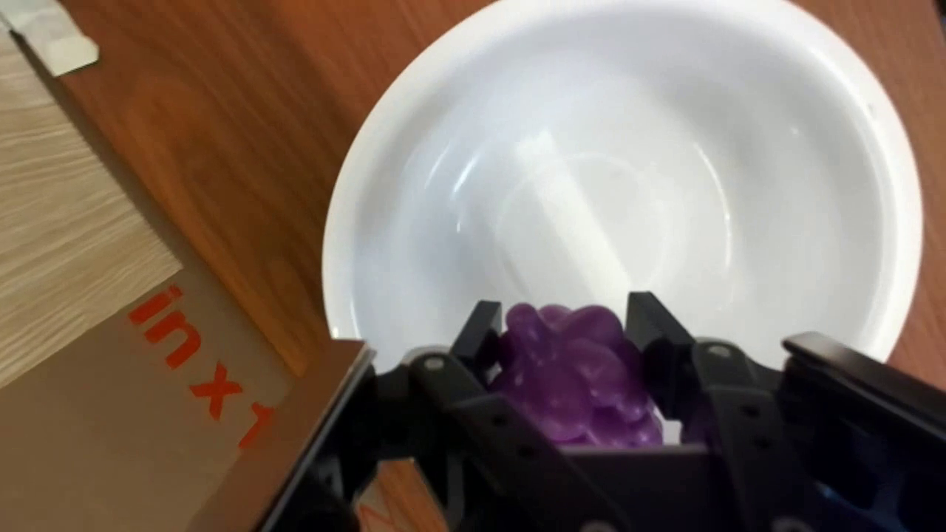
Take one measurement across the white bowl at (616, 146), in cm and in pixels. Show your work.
True span ≈ 19.4 cm
Opposite edges: (336, 186), (917, 180)
Span in pixels = √((917 - 336)² + (186 - 180)²) = 581 px
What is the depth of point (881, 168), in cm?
17.8
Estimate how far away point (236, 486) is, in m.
0.086
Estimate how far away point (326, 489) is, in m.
0.086
